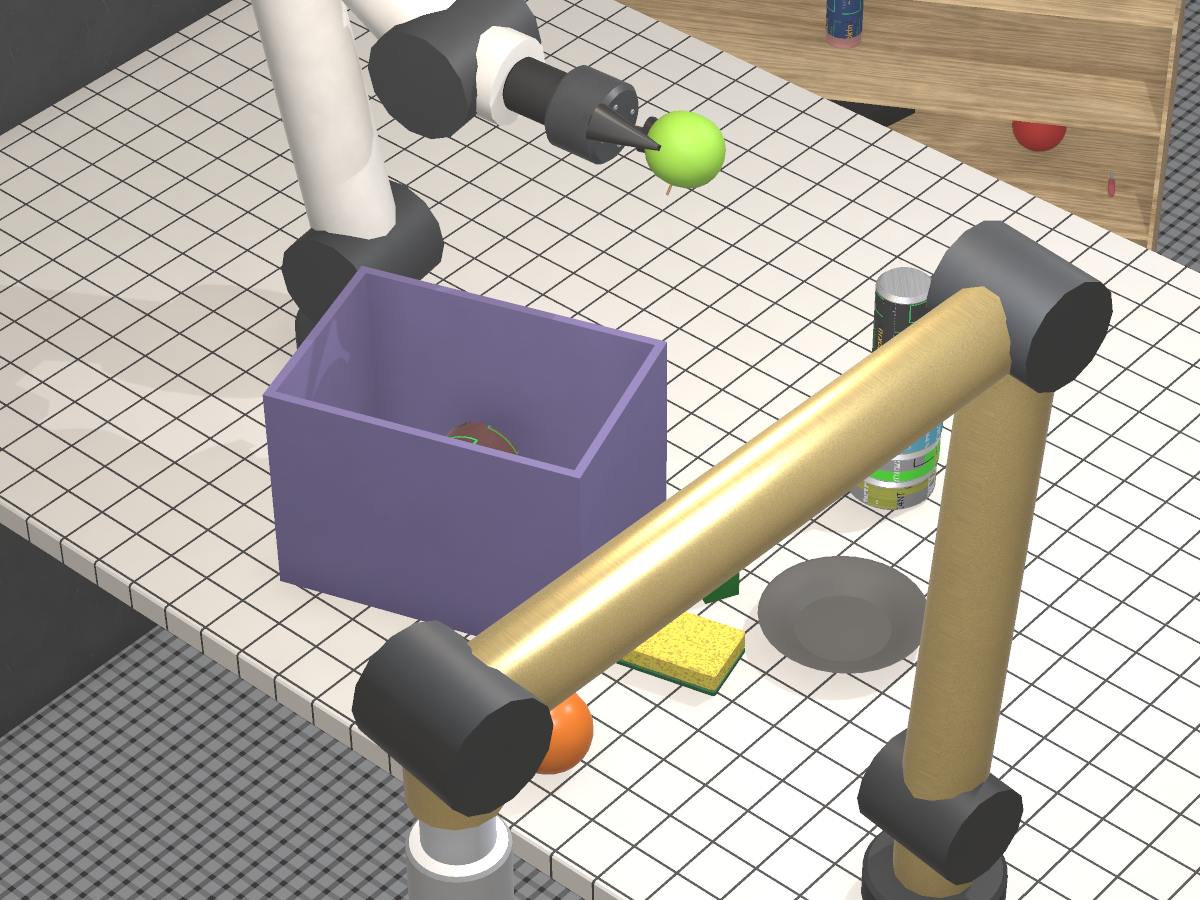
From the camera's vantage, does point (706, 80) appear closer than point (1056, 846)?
No

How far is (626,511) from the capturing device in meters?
3.05

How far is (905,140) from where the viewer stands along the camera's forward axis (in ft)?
11.98

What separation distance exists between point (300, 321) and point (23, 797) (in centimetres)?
94.9

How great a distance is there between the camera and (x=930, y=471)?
317.8 centimetres

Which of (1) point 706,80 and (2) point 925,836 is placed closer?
(2) point 925,836

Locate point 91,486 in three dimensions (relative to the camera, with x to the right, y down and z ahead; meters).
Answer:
(-0.480, 0.034, 3.234)

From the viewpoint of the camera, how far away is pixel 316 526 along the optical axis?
120.70 inches

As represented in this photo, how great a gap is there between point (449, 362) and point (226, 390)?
0.30m

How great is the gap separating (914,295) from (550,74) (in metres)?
0.38

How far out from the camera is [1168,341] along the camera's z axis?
338.5 centimetres

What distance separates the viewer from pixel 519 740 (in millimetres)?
2223

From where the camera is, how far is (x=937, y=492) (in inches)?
126.59

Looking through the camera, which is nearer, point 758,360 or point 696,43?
point 758,360

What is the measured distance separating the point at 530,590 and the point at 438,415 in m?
0.26

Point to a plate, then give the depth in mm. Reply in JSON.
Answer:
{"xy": [842, 614], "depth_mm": 3083}

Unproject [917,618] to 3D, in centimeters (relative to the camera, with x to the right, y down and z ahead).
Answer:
(28.3, 15.0, 305.9)

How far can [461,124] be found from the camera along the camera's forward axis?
3.06 metres
